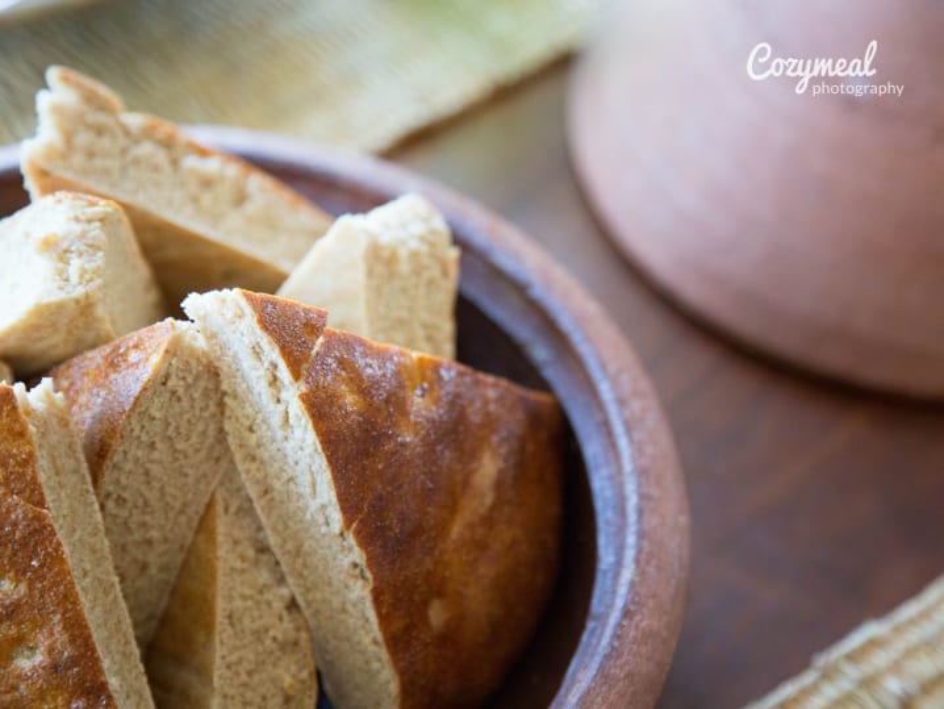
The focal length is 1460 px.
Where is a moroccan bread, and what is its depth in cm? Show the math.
Location: (147, 451)
Opposite edges: (145, 328), (145, 646)
Span in pixels = 646 - 328 = 318 px
Physical span: about 7.5 cm
Distance = focal length * physical span / span in pixels = 1460 * 7.5 / 318 = 34.4 cm
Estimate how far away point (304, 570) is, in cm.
35.9
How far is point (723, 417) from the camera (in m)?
0.47
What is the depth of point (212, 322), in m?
0.34
